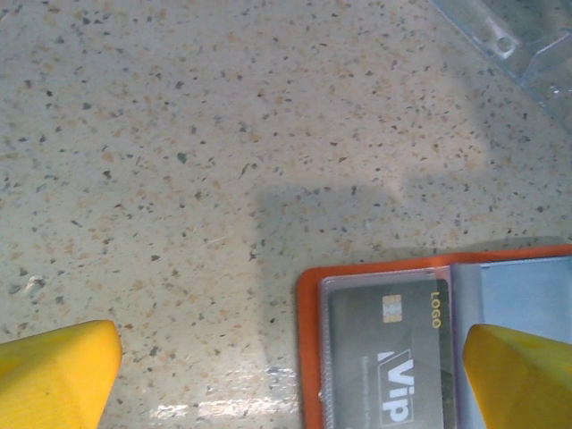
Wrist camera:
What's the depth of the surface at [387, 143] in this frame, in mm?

Approximately 158 mm

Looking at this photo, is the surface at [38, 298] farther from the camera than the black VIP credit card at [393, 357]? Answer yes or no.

No

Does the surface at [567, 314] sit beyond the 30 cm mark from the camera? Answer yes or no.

No

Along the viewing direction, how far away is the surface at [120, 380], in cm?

Approximately 12.8 cm

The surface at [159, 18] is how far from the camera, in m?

Approximately 0.136 m

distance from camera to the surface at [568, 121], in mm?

Approximately 182 mm

